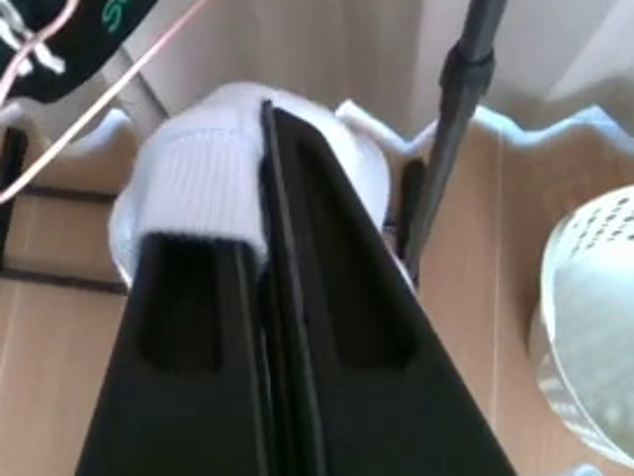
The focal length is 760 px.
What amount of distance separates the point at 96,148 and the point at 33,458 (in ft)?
1.861

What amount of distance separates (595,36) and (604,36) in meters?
0.014

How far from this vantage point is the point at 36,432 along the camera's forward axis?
1280mm

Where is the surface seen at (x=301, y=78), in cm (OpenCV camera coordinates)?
(-2.6, -24.4, 114.6)

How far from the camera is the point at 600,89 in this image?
1.193 metres

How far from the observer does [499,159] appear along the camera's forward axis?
137.4 cm

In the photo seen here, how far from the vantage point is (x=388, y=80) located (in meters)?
1.161

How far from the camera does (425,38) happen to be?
0.984 metres

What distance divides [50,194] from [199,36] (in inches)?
21.06

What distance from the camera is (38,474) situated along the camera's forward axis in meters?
1.262

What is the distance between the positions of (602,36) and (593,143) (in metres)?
0.402

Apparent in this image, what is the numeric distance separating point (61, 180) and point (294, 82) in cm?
52.0

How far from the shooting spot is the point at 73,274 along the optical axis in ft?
4.413

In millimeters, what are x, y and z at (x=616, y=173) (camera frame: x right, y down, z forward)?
(495, -113, 1363)

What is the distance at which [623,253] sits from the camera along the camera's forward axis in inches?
50.02

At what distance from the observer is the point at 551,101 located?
3.995 feet

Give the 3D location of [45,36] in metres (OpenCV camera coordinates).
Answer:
(-0.228, -0.169, 0.596)
